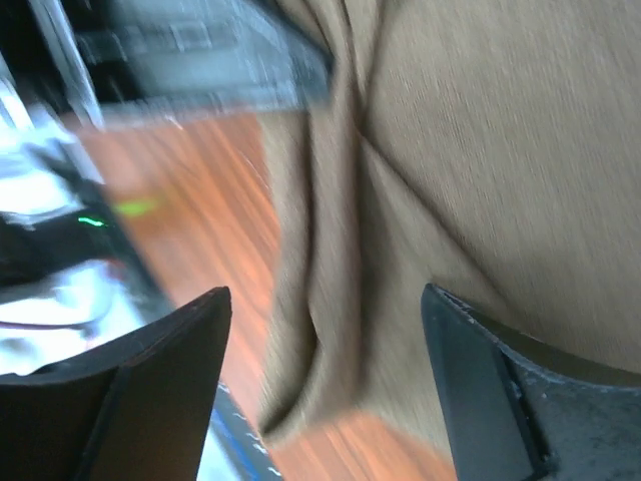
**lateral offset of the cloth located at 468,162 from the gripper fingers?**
right 0.045 metres

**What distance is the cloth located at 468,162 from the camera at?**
around 0.121 metres

